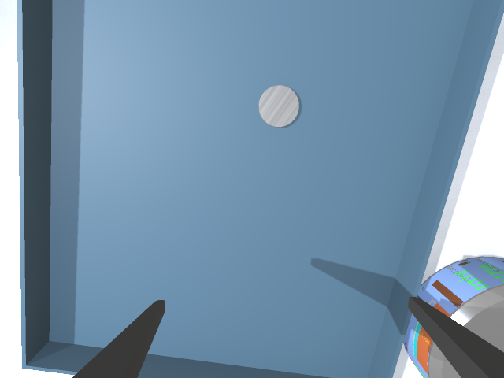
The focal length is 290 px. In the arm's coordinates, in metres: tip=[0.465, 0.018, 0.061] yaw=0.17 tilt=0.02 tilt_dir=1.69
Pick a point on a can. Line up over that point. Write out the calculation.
Can: at (465, 303)
Spot straight below the gripper: (271, 228)
Error right in the picture ≈ 0.090 m
Error up in the picture ≈ -0.029 m
Picture right, in the arm's axes = (cos(yaw), sin(yaw)) = (cos(0.17), sin(0.17)) = (0.986, 0.169)
Picture up, in the arm's axes = (-sin(yaw), cos(yaw)) = (-0.169, 0.986)
Move = error right × picture right + error up × picture up = 0.090 × (0.986, 0.169) + (-0.029) × (-0.169, 0.986) = (0.094, -0.013) m
New position = tip + move = (0.465, 0.018) + (0.094, -0.013) = (0.559, 0.005) m
Distance to move = √(0.094² + (-0.013)²) = 0.095 m
Lined up before moving (within 0.02 m)? 0.095 ≥ 0.02, so no
